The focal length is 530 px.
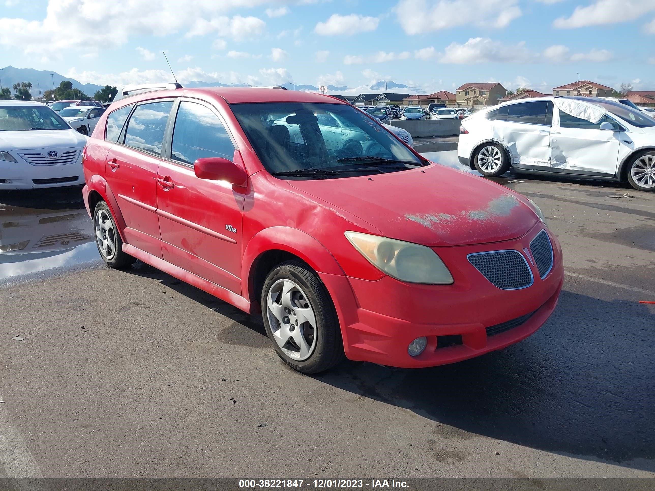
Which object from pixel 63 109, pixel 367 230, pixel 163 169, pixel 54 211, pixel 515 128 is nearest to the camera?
pixel 367 230

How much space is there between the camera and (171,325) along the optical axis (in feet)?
13.5

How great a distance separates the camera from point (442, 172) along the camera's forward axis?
4016 millimetres

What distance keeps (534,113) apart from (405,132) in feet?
11.8

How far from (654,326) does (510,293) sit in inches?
72.7

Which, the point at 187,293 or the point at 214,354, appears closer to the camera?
the point at 214,354

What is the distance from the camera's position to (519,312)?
9.98 feet

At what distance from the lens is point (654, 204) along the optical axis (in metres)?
8.67

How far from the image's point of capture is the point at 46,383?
3291mm

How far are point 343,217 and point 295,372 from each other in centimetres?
110

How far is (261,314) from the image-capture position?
12.4ft

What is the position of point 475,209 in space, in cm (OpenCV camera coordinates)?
(91, -22, 327)

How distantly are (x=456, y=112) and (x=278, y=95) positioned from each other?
47.3m

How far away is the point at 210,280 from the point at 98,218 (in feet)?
7.10

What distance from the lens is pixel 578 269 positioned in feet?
17.8

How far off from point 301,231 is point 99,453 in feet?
5.08

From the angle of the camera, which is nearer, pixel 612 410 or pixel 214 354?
pixel 612 410

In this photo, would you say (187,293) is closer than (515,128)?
Yes

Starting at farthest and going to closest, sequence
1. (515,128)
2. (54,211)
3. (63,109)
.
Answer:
(63,109), (515,128), (54,211)

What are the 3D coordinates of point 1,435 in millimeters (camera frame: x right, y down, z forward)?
(-1703, 991, 2787)

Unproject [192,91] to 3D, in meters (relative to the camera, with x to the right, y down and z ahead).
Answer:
(-1.09, -1.24, 4.30)

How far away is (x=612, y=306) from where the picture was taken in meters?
4.46

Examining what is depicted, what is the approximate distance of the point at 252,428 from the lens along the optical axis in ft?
9.30
